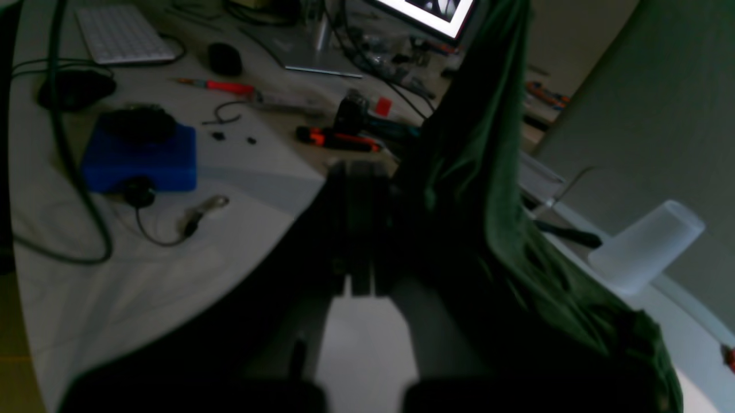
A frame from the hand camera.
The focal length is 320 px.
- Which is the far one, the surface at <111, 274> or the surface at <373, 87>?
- the surface at <373, 87>
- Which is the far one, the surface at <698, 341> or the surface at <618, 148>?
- the surface at <618, 148>
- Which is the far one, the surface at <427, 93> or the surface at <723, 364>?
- the surface at <427, 93>
